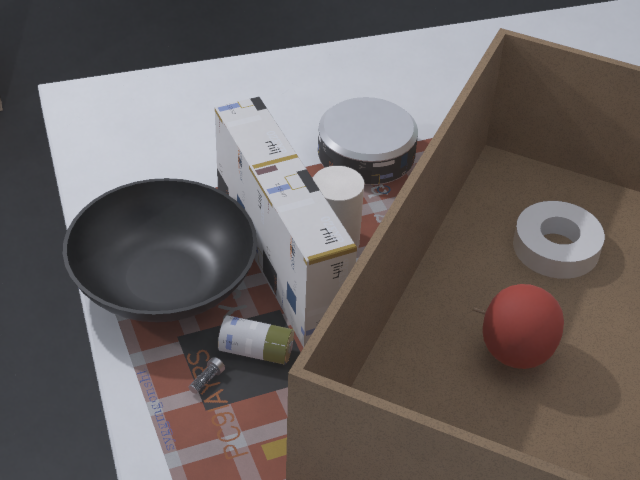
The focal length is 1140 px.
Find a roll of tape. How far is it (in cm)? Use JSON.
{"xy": [552, 253], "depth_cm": 88.6}
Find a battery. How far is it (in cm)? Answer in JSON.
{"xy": [256, 339], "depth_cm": 81.2}
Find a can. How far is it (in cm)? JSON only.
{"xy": [368, 139], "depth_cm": 95.7}
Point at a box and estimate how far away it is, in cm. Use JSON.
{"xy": [283, 213], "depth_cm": 80.6}
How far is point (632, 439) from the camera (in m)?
0.786
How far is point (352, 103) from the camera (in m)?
0.992
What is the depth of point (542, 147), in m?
0.983
